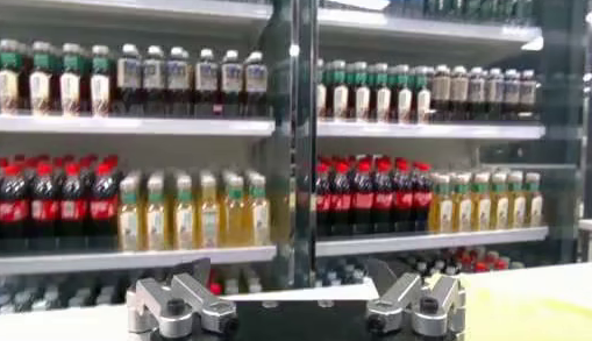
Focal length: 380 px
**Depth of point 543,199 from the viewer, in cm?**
Maybe 142.5 cm.

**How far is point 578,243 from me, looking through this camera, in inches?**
Point 578,243 sits about 51.7 in away.

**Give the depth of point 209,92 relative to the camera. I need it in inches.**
The depth is 42.3 in.

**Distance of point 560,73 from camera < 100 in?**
Yep

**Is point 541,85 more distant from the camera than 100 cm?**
Yep

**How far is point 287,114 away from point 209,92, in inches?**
About 9.4 in, straight-line.

